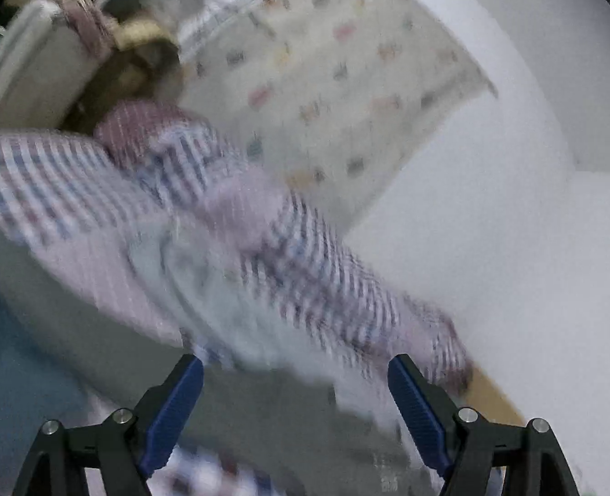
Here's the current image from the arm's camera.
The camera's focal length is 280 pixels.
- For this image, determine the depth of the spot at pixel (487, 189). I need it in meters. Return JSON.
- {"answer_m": 1.457}
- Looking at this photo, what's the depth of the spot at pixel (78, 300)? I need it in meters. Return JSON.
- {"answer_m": 0.247}
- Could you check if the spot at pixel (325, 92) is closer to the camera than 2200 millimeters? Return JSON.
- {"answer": true}
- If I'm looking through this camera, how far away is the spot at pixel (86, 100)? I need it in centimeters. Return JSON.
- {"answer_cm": 78.0}
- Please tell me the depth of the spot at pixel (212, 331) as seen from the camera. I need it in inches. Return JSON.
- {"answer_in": 16.5}
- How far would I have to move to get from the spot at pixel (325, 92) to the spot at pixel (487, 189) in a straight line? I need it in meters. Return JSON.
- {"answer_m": 1.113}
